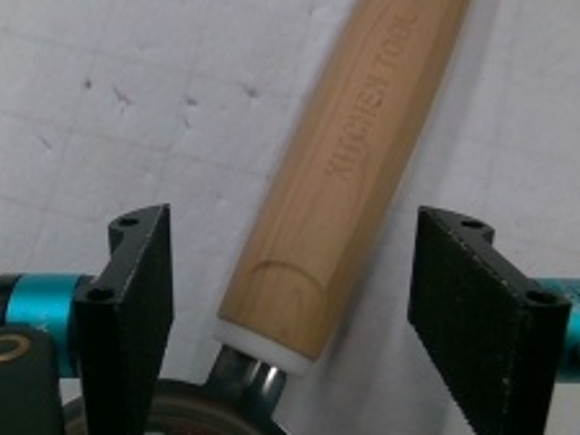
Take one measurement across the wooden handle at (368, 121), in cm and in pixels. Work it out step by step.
Real span ≈ 2.2 cm
Edges: (313, 97), (414, 142)
Span in the image = √((414 − 313)² + (142 − 97)²) = 111 px
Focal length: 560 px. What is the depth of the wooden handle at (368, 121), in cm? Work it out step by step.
Distance = focal length × real span ÷ span in the image = 560 × 2.2 ÷ 111 = 11.1 cm
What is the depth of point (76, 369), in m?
0.074
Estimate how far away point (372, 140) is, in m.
0.108
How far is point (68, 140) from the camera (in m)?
0.130
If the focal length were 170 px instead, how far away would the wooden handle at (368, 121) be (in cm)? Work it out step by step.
Distance = focal length × real span ÷ span in the image = 170 × 2.2 ÷ 111 = 3.4 cm
